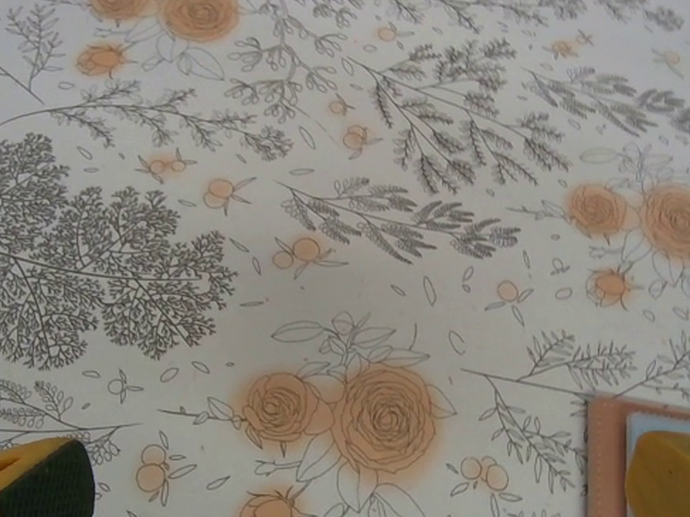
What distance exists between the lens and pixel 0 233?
232mm

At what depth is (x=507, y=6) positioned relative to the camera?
0.308 m

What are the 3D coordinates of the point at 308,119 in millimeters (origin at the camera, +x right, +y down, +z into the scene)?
(-18, -67, 268)

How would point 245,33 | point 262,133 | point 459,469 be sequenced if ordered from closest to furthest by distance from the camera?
point 459,469 < point 262,133 < point 245,33

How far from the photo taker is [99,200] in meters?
0.242

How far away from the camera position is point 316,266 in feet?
0.790

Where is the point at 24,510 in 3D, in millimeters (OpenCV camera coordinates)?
(-45, 35, 78)

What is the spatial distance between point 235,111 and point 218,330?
0.107m

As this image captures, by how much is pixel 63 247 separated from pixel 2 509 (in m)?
0.180

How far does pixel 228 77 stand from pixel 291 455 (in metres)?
0.178

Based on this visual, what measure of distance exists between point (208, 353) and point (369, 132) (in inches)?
5.00

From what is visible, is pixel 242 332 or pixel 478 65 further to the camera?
pixel 478 65

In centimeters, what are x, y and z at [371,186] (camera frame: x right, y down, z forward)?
(1.2, -3.3, 25.8)

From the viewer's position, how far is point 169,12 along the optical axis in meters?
0.283

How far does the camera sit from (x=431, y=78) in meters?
0.284

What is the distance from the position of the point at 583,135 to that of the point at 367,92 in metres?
0.111

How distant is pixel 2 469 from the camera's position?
80mm

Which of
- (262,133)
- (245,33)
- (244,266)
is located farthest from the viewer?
(245,33)

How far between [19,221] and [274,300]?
0.114m

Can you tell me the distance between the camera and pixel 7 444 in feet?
0.668

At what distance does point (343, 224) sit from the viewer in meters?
0.249

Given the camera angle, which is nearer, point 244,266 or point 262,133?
point 244,266

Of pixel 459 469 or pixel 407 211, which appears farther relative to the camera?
pixel 407 211
